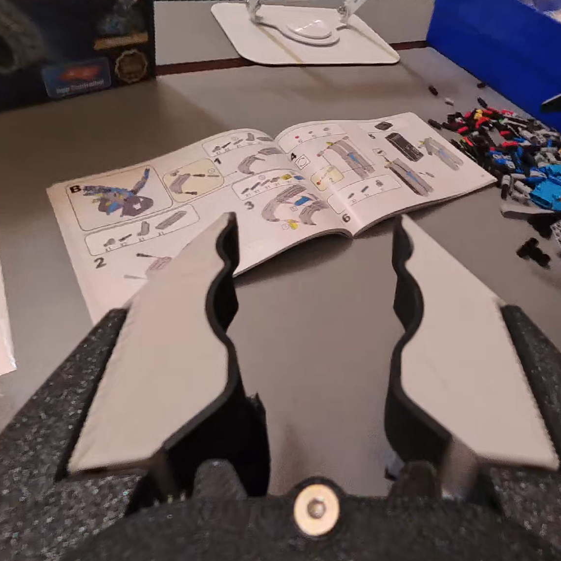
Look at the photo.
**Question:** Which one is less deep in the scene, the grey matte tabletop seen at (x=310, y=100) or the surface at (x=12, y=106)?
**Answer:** It looks like the surface at (x=12, y=106) is nearer.

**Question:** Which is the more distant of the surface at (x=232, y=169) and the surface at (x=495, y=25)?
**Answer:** The surface at (x=495, y=25) lies farther out.

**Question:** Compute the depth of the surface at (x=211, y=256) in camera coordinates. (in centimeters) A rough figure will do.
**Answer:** 11 cm or so.

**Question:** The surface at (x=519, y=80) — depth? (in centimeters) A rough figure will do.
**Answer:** Close to 46 cm.

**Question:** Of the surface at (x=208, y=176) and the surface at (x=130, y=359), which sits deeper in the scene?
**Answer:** It's the surface at (x=208, y=176).

